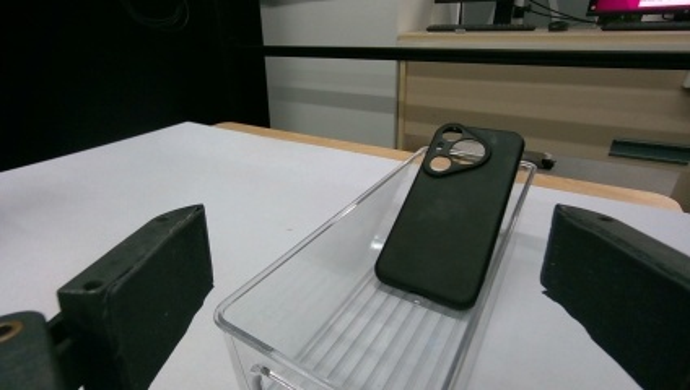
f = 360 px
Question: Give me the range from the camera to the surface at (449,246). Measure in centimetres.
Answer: About 26.0 cm from the camera.

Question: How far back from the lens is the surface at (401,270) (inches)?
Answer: Looks like 10.2 in.

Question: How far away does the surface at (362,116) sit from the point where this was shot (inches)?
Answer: Approximately 66.2 in.

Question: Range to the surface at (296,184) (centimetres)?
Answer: The surface at (296,184) sits about 44.5 cm away.

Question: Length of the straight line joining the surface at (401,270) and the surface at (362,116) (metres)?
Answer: About 1.488 m, straight-line.

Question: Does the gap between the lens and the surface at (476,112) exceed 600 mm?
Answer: yep

